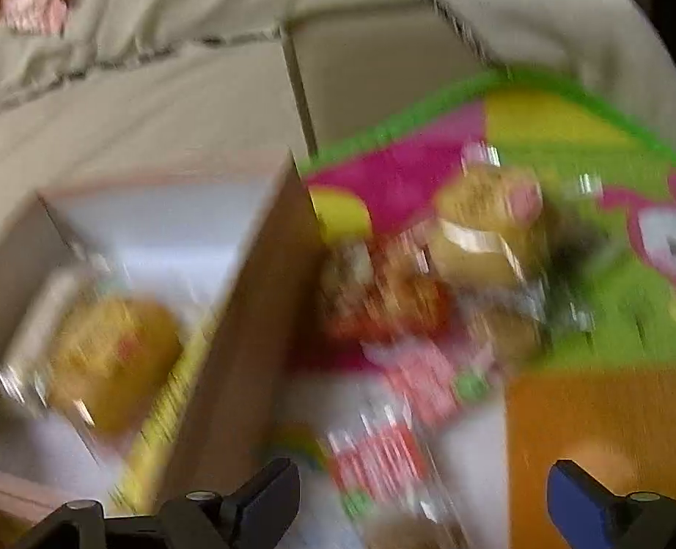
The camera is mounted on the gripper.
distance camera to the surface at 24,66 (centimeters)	102.1
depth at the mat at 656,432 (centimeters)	19.5
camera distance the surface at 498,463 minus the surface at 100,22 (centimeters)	-75.3
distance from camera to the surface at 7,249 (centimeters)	31.0
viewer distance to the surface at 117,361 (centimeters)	24.5
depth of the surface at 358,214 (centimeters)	34.6
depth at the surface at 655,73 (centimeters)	30.7
